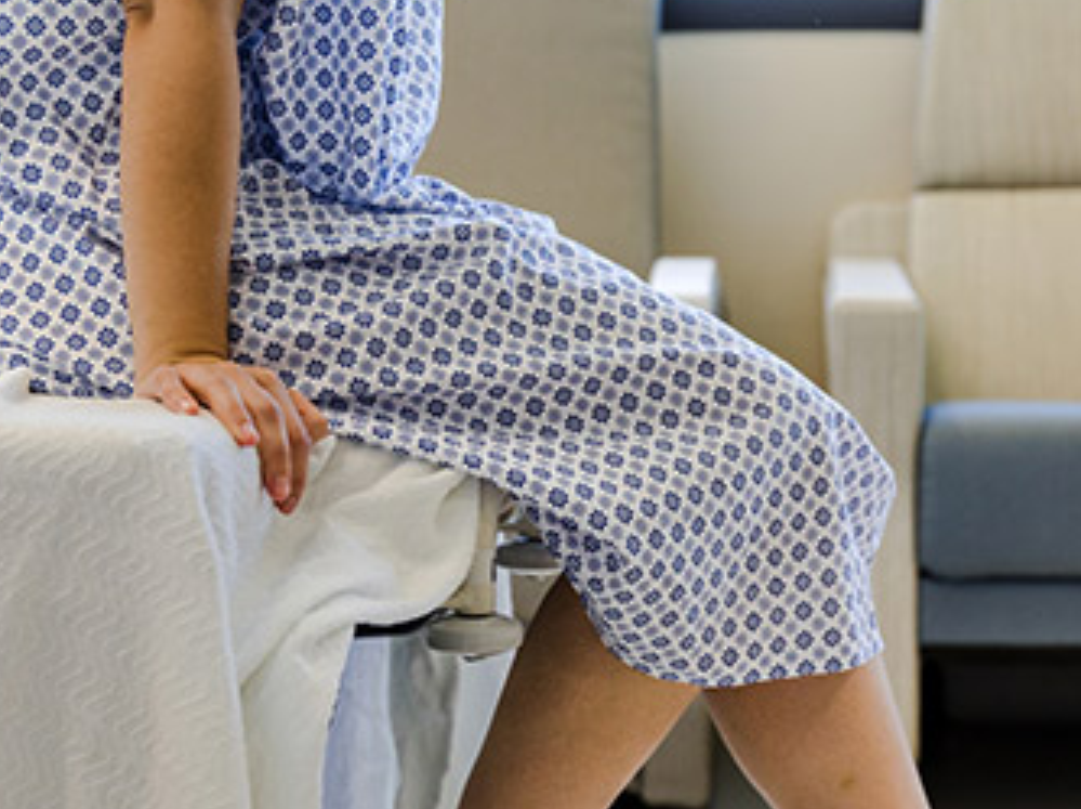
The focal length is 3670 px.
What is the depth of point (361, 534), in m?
2.60
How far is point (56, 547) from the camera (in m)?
2.42
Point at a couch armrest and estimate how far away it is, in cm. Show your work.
Pixel: (894, 427)
Edges: (868, 258), (913, 745)
Size in the image = √((913 − 868)² + (745 − 258)²) = 489 px
Actual size ≈ 54.0 cm
Depth = focal length × actual size / size in the image = 3670 × 54.0 / 489 = 405.3 cm
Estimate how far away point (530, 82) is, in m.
4.56
